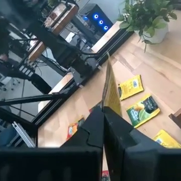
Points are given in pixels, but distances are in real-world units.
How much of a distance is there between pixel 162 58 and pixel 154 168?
461mm

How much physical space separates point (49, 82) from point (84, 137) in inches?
114.72

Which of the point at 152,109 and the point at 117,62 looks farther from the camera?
the point at 117,62

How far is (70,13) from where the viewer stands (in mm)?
1781

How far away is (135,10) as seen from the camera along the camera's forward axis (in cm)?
44.9

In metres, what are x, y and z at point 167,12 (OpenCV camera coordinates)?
(0.196, -0.200, 0.418)

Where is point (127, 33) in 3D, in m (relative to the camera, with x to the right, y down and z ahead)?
(0.142, -0.219, 0.627)

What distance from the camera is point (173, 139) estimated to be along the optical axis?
317 millimetres

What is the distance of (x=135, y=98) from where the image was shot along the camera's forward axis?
0.444 m

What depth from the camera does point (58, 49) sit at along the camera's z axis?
1.879ft

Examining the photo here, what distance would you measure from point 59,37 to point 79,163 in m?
0.585

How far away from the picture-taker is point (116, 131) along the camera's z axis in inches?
2.95

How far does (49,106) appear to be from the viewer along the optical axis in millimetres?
753

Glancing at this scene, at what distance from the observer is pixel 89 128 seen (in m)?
0.076

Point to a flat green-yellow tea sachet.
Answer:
(111,90)

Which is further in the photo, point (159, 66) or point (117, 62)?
point (117, 62)

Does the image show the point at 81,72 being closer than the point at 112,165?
No

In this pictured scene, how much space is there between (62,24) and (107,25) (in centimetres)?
105.9
